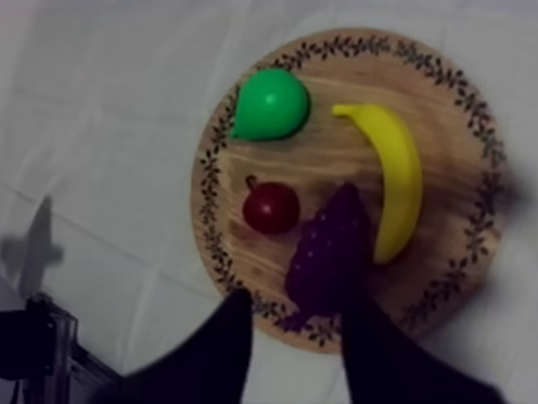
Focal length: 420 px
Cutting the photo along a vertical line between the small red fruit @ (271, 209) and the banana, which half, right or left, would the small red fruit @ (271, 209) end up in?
Left.

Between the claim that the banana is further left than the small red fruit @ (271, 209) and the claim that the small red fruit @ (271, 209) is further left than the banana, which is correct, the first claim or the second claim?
The second claim.

